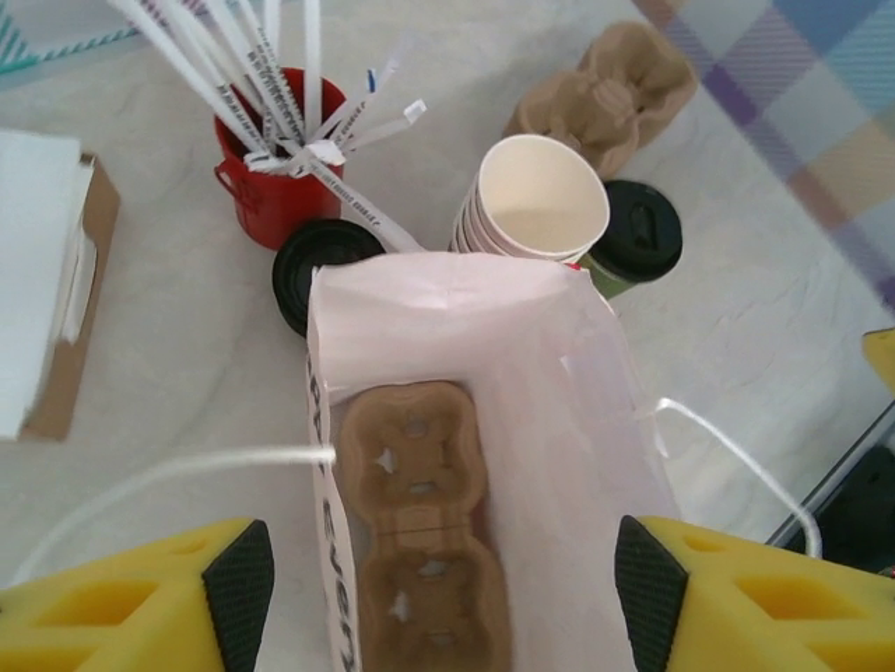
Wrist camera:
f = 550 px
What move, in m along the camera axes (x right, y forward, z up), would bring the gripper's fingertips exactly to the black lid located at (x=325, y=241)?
(-0.091, 0.338, 0.111)

